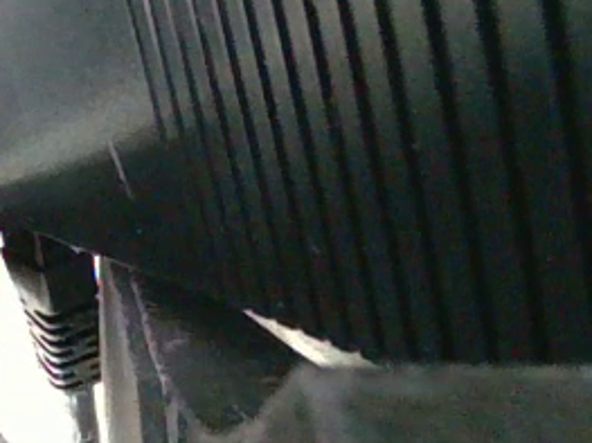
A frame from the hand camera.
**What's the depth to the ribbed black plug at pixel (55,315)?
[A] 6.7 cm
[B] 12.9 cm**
B

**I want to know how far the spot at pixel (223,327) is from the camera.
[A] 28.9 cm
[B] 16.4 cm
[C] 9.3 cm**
C

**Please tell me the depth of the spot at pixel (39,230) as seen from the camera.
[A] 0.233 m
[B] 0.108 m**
B

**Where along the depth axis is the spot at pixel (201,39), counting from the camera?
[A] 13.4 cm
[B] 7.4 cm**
B

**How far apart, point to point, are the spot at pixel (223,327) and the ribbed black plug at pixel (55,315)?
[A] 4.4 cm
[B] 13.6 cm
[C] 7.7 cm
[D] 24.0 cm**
A

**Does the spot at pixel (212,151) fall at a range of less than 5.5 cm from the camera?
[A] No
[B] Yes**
A

